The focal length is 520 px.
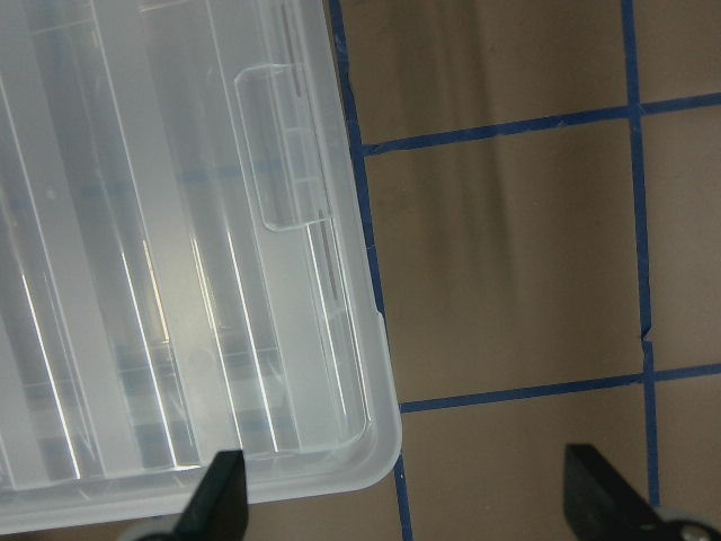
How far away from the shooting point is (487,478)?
0.506 m

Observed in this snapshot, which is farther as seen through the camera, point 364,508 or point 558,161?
point 364,508

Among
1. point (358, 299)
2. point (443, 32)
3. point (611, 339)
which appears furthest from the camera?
point (611, 339)

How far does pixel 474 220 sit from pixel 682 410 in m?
0.268

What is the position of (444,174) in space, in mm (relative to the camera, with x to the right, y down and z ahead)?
(71, -84, 456)

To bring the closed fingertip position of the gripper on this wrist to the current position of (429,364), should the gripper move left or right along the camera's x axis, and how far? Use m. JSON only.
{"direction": "right", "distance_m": 0.050}

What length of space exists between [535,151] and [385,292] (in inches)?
7.04

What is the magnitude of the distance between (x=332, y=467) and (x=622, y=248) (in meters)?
0.318

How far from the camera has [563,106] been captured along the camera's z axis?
44.4 cm

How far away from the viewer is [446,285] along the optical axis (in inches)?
18.65

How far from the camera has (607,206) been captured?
458mm

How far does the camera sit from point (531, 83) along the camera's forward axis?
44.2 centimetres

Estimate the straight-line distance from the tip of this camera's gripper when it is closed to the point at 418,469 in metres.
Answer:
0.374

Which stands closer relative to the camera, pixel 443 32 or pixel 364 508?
pixel 443 32

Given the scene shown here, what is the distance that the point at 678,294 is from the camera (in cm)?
47.0

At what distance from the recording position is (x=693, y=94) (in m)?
0.439

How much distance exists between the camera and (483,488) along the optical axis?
0.509 meters

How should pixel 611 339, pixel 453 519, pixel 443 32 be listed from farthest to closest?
pixel 453 519 → pixel 611 339 → pixel 443 32

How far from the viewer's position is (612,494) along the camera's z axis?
0.118m

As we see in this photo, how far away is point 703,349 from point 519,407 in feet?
0.572

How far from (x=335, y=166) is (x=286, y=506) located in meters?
0.379

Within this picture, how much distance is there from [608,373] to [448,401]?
0.150 metres

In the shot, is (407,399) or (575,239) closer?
(575,239)

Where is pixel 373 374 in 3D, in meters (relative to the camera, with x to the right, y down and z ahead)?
(0.006, 0.058, 0.294)

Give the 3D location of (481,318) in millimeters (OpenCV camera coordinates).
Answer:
(108, 44, 478)

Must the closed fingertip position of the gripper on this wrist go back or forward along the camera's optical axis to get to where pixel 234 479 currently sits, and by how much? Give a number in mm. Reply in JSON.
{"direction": "back", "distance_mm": 26}

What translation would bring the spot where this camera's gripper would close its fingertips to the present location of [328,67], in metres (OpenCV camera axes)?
(-0.030, -0.164, 0.115)
